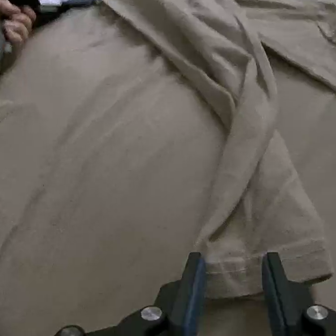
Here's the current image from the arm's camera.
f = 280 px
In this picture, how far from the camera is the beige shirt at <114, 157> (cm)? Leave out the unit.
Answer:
18.6
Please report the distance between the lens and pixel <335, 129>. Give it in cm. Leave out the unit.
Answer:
16.9
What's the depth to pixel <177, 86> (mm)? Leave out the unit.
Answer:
213
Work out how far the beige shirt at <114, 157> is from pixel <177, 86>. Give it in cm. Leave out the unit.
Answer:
7.6
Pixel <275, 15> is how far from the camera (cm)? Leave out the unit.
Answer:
24.8
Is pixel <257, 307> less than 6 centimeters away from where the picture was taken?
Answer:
nope
